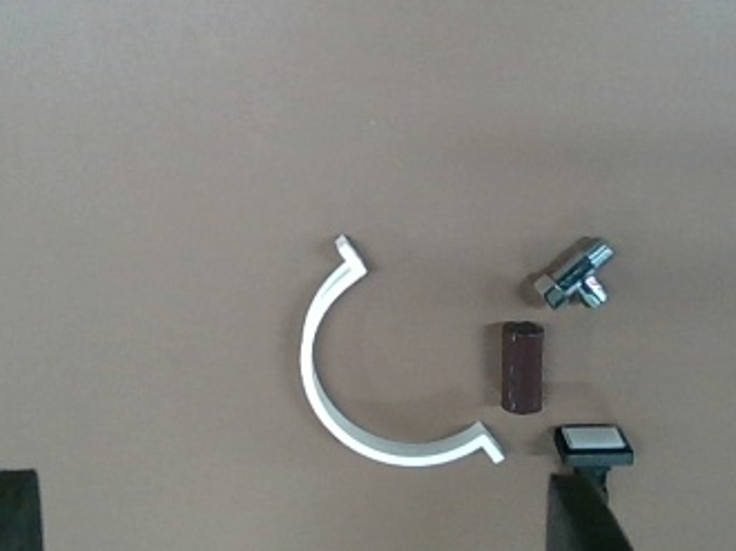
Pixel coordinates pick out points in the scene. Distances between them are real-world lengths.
The distance separating the spot at (x=511, y=326) and the spot at (x=328, y=335) is roughly 131 millimetres.
From the spot at (x=502, y=126) to the spot at (x=420, y=329) it is 158 millimetres.
The spot at (x=511, y=326) is at a depth of 627 millimetres.
